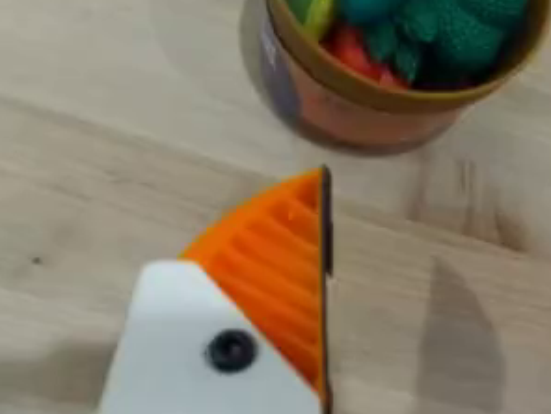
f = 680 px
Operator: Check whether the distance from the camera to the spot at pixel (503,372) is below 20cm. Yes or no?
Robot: No
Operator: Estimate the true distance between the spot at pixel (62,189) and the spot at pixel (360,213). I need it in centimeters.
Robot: 16
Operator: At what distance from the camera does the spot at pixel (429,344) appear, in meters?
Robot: 0.41
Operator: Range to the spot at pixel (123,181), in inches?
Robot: 14
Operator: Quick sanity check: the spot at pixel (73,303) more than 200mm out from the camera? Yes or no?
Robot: Yes
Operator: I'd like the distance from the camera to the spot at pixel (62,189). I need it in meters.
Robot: 0.36
